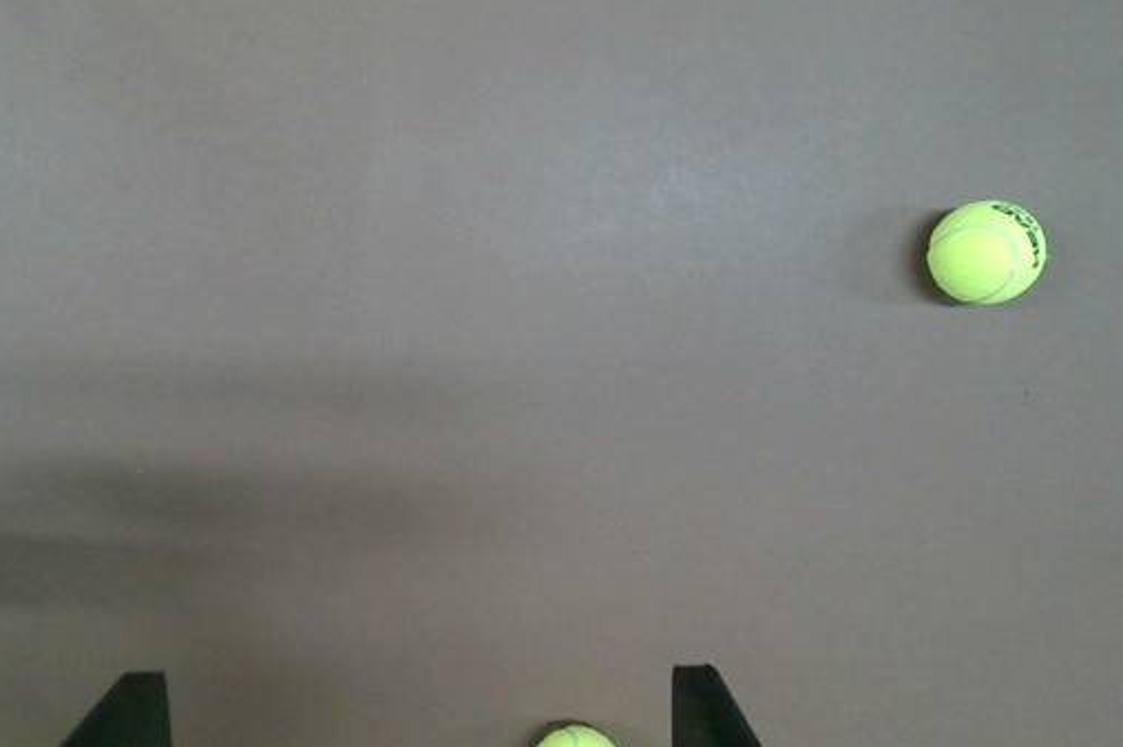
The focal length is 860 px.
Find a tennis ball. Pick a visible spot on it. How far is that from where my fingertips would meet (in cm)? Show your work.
Where the fingertips would meet: at (421, 681), depth ≈ 16.4 cm
Tennis ball: at (987, 257), depth ≈ 53.2 cm
Ahead = object depth − fingertip depth = 53.2 − 16.4 = 36.8 cm
Right of the fingertips ≈ 33.0 cm
Down from the fingertips ≈ -13.1 cm
Straight-line distance = √(ahead² + right² + down²) = √(36.8² + 33.0² + (-13.1)²) = 51.1 cm
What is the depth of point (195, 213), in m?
0.604
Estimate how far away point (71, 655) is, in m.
0.649
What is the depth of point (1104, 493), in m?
0.602
